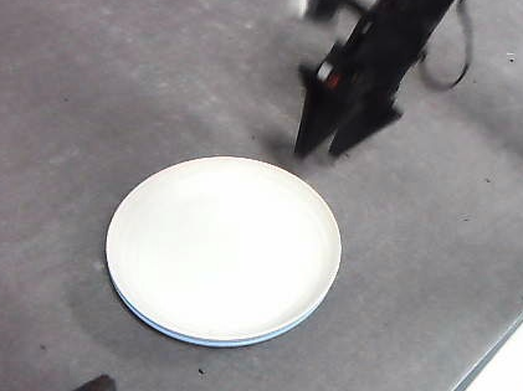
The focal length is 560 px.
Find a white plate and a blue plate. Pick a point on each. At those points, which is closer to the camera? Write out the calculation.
White plate: pixel (222, 246), depth ≈ 51.7 cm
Blue plate: pixel (208, 335), depth ≈ 46.4 cm
Comparison: 46.4 < 51.7
Closer to the camera: blue plate
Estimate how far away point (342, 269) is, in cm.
54.1
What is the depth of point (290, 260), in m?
0.52
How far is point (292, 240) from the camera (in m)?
0.53
